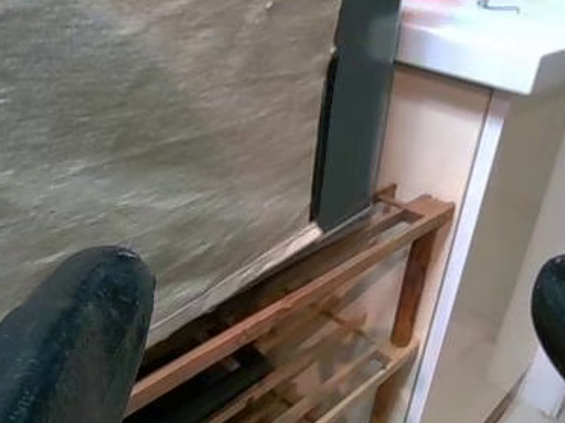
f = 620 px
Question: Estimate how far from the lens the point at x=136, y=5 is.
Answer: Depth: 10.7 in.

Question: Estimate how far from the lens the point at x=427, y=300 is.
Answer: Depth: 27.1 in.

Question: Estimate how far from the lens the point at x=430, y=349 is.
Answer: Depth: 28.4 in.

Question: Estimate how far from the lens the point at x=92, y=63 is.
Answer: Depth: 10.4 in.

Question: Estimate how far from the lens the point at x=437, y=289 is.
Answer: Depth: 26.7 in.

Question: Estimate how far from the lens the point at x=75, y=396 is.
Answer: Depth: 2.7 in.

